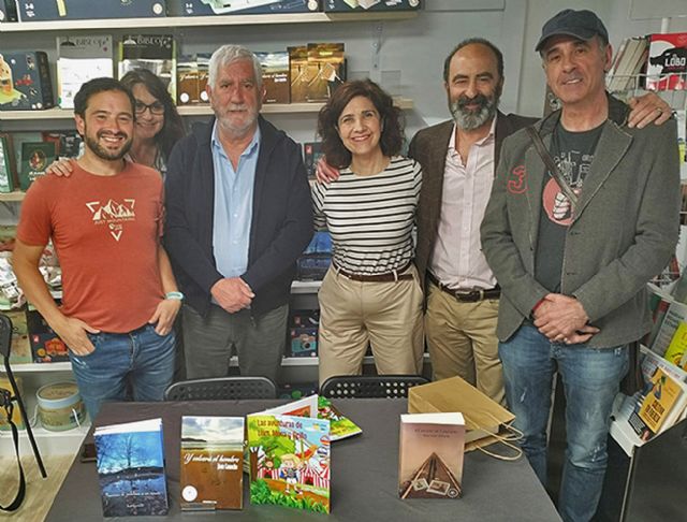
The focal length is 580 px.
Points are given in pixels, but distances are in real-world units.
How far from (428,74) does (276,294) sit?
1183 mm

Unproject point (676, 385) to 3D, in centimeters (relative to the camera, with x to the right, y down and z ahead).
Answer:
(100, 37, 173)

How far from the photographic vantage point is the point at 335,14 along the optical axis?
233 centimetres

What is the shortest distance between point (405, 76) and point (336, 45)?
34cm

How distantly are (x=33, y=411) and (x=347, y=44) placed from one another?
7.84 ft

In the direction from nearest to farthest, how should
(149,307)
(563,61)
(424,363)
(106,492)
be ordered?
(106,492)
(563,61)
(149,307)
(424,363)

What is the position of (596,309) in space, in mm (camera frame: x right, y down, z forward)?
(742, 143, 1700)

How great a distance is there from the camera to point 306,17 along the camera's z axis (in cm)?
234

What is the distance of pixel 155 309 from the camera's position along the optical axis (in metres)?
2.15

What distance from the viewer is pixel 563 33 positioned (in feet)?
5.57

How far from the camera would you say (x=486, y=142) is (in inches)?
83.4

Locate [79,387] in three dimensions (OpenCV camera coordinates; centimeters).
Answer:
(-97, 47, 214)

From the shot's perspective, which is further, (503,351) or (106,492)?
(503,351)

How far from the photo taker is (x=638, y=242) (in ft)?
5.53

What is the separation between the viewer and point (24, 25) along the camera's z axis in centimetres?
236

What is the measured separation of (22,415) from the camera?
2.69 meters

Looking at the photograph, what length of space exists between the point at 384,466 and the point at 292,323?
4.64 feet

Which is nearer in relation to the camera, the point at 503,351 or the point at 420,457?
the point at 420,457

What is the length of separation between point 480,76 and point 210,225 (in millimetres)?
1151

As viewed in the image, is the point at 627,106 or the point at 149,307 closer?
the point at 627,106

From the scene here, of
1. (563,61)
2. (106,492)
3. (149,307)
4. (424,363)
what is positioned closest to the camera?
(106,492)

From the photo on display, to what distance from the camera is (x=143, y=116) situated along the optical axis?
2.32 meters

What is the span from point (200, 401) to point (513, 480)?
0.90 meters
